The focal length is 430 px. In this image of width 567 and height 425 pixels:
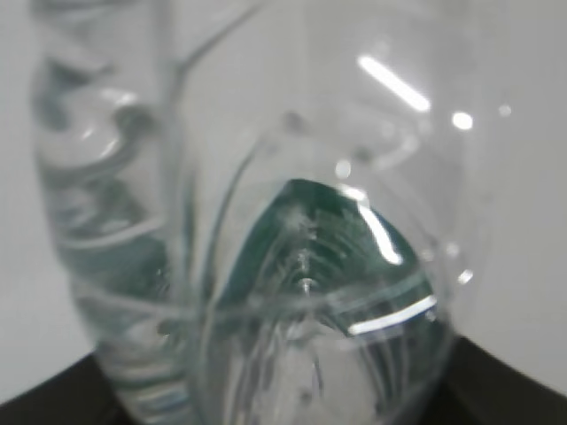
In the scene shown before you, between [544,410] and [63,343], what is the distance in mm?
280

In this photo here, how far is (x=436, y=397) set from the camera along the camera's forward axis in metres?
0.070

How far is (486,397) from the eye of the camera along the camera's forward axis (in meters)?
0.064

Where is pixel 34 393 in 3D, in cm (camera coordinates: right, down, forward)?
(-3.8, 3.0, 6.7)

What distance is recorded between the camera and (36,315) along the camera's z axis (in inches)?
10.77

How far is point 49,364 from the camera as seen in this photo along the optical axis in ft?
0.879

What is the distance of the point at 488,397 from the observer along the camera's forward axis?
0.064 meters

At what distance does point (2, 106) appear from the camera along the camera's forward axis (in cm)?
25.6

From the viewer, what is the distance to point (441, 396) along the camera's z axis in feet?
0.222

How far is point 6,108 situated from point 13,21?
5.2cm

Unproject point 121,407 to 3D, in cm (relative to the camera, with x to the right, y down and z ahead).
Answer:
(-2.4, 3.1, 6.4)

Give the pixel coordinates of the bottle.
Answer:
(292,266)

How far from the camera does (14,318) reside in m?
0.270
